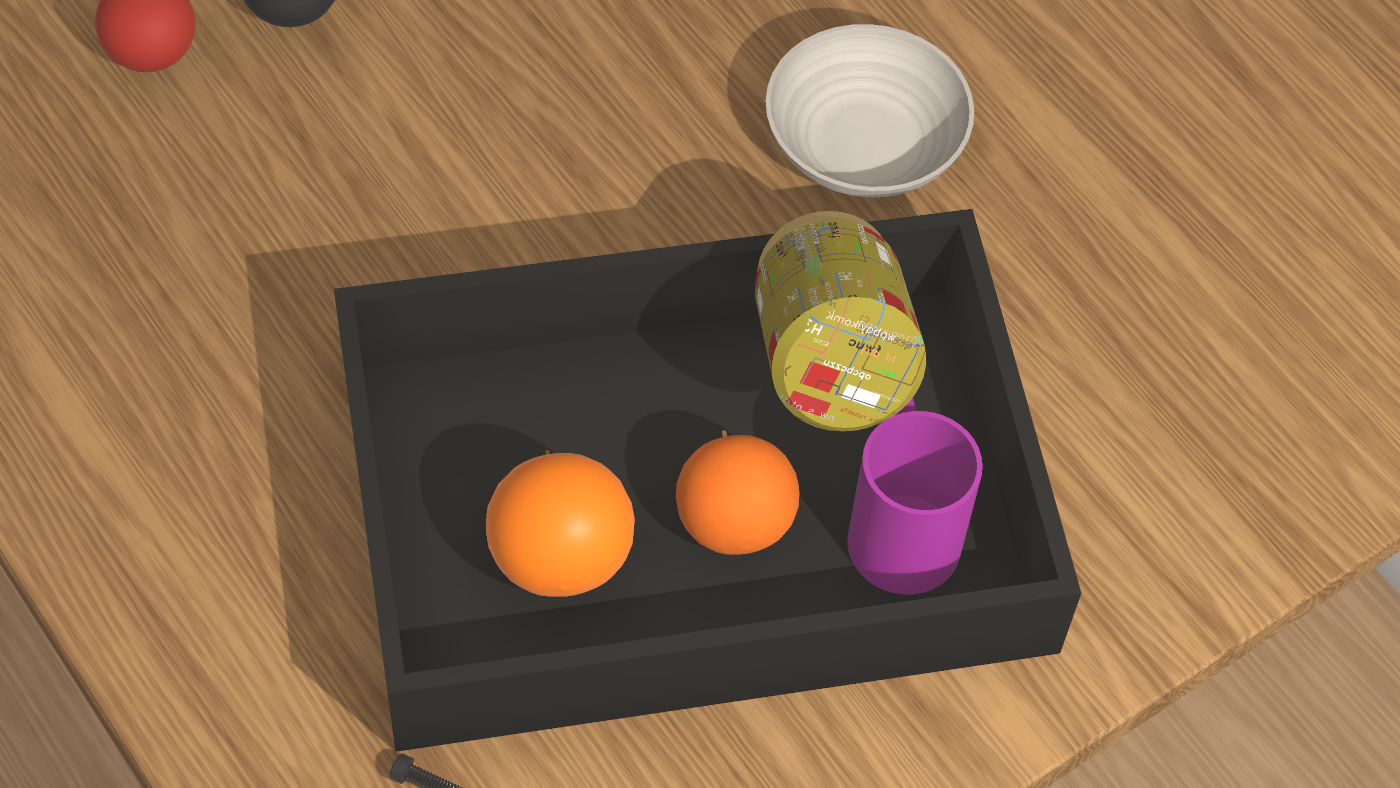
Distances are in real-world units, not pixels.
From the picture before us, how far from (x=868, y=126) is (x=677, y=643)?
0.428 meters

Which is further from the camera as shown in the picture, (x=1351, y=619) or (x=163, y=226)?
(x=1351, y=619)

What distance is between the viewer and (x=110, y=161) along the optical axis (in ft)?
5.549

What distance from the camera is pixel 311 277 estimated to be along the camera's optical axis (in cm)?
165.2

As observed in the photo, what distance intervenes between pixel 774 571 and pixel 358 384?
0.857 ft

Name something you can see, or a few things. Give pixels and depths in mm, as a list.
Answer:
- mug (919,479): 1564 mm
- bowl (869,110): 1732 mm

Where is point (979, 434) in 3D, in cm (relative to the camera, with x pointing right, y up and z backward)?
(16.7, -2.4, -161.0)

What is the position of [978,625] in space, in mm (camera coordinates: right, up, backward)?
(153, -128, -1488)

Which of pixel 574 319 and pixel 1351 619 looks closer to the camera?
pixel 574 319

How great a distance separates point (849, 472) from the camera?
1593 millimetres

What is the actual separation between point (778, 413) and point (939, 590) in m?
0.148

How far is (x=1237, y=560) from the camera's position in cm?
157.6

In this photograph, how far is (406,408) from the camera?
63.11 inches

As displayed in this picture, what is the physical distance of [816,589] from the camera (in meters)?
1.551

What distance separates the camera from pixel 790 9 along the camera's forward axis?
1.778m

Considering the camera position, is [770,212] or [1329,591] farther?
[770,212]

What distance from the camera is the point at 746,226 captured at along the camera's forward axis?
5.531ft

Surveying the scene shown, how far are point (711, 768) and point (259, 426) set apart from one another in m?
0.342
